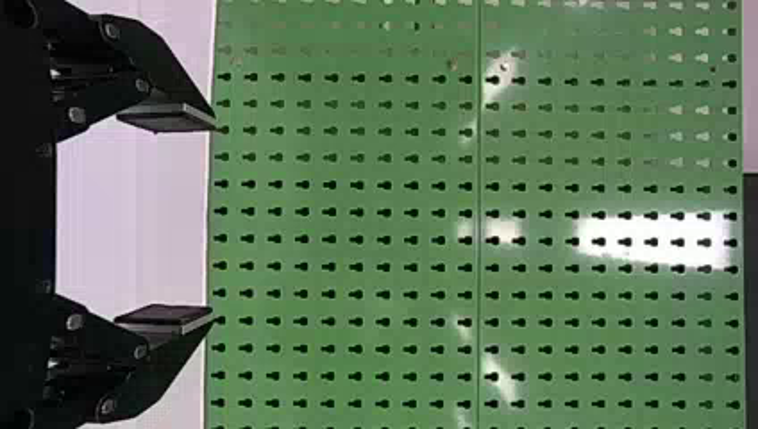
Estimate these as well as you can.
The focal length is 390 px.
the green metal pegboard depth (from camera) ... 710 millimetres
